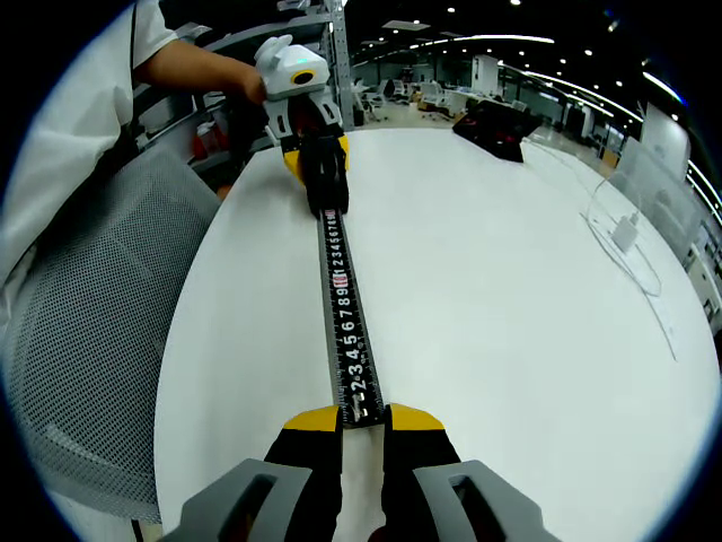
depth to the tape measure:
12.6 cm.
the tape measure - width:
2.4 cm.
